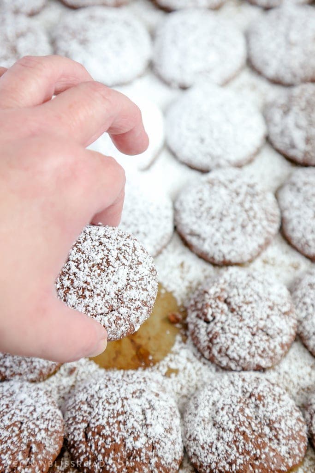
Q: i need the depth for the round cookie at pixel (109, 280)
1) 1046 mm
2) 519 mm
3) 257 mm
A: 3
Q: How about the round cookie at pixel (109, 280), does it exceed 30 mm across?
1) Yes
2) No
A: 1
